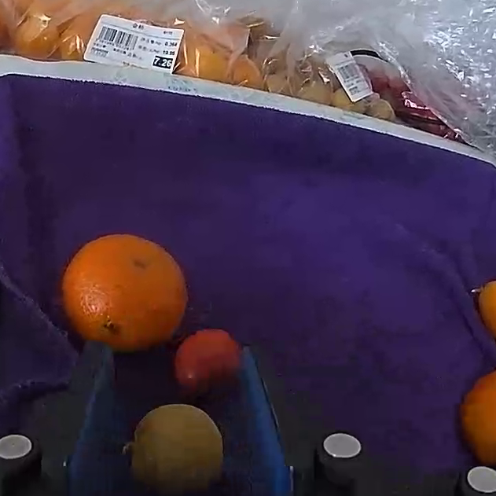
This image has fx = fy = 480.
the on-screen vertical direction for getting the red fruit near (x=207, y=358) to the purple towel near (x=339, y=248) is up
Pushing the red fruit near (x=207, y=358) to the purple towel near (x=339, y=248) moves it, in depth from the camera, farther
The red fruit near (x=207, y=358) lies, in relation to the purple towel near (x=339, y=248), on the left side of it in the image.
